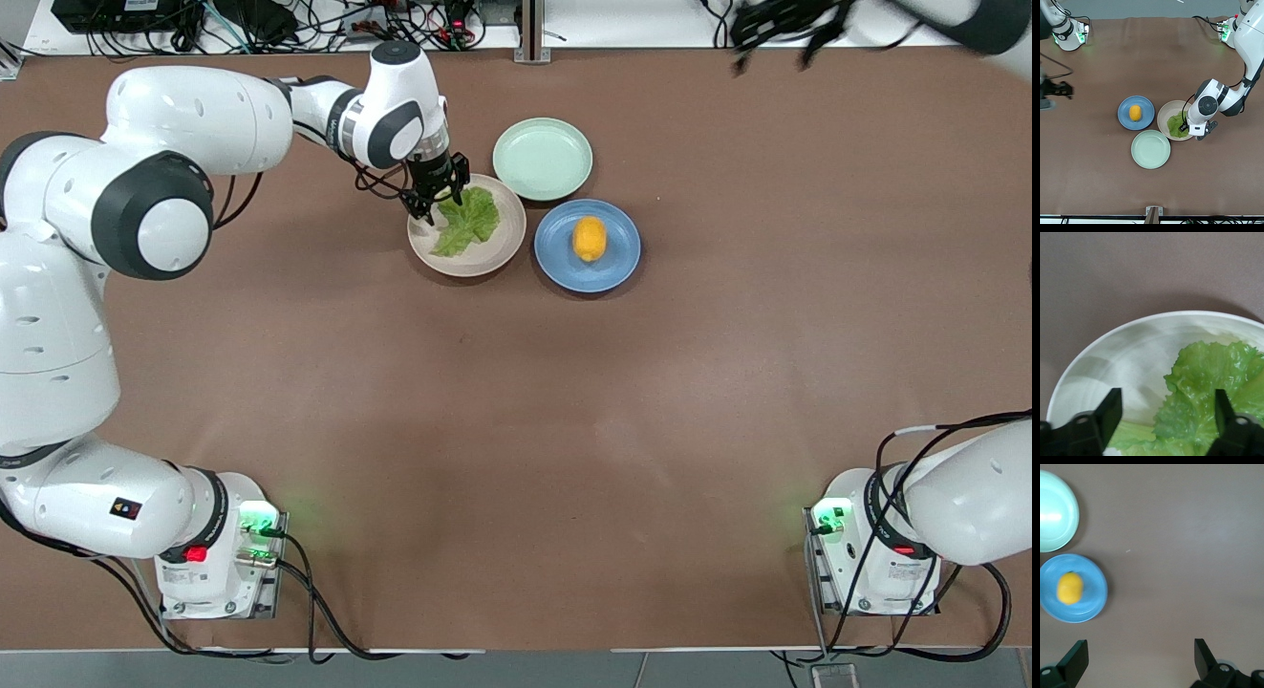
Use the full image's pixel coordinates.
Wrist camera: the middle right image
Prompt: Before approaching the crinkled green lettuce leaf at <1230, 372>, how far must I move horizontally and vertically to be lined up?
Response: right by 44 millimeters, up by 31 millimeters

